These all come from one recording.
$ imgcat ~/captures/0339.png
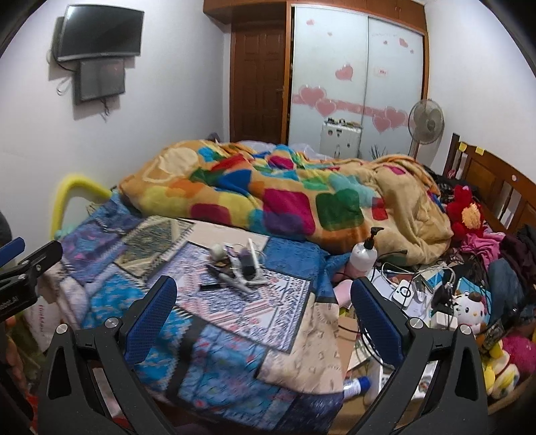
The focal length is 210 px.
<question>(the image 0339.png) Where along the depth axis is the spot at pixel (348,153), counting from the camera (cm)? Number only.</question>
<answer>167.6</answer>
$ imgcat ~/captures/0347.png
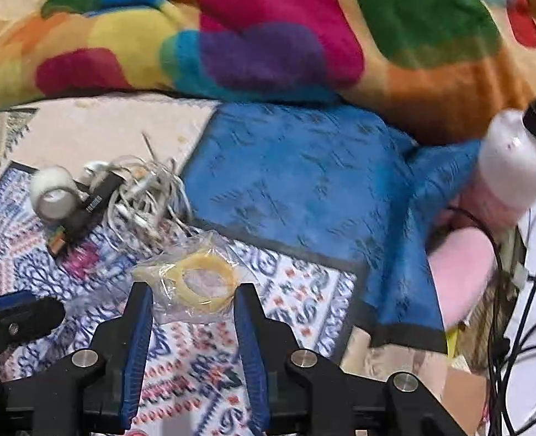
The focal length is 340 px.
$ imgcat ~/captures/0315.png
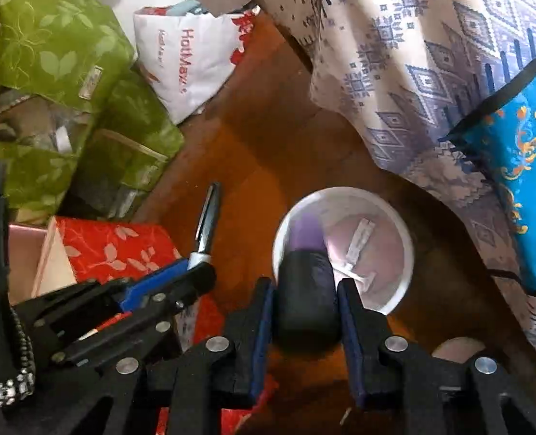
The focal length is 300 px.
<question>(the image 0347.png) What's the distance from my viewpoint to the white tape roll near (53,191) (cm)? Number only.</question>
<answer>20.2</answer>
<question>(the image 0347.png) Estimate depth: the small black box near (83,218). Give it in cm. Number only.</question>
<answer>21.3</answer>
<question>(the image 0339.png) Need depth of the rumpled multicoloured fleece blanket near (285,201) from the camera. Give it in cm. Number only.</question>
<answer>60.2</answer>
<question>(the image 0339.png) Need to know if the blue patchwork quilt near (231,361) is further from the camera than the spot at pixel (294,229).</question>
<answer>No.</answer>
